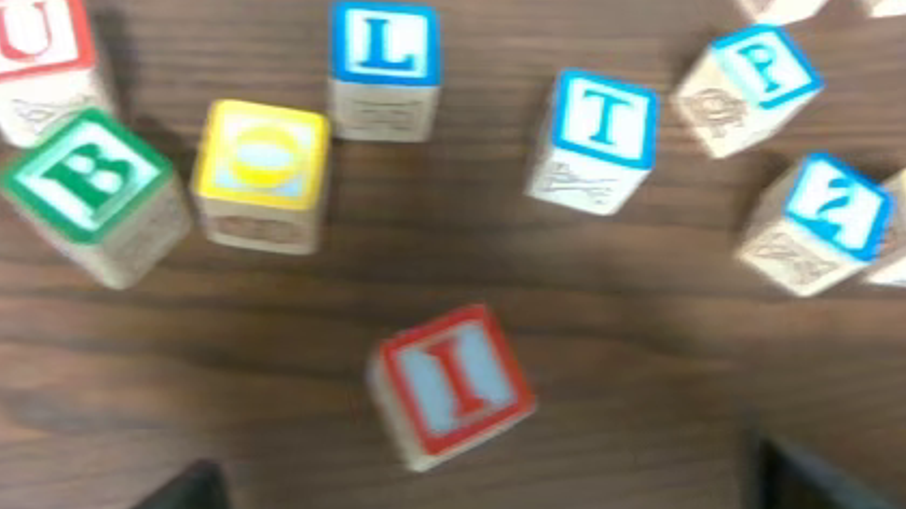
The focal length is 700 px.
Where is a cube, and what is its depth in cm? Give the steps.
Pixel: (447, 384)
Endpoints: (419, 329), (476, 443)
Apparent size = √((476 − 419)² + (443 − 329)²) = 127 px
Actual size ≈ 3.1 cm
Depth = focal length × actual size ÷ apparent size = 700 × 3.1 ÷ 127 = 17.1 cm
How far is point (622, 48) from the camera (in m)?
0.266
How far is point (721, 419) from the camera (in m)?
0.214
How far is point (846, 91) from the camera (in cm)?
28.1
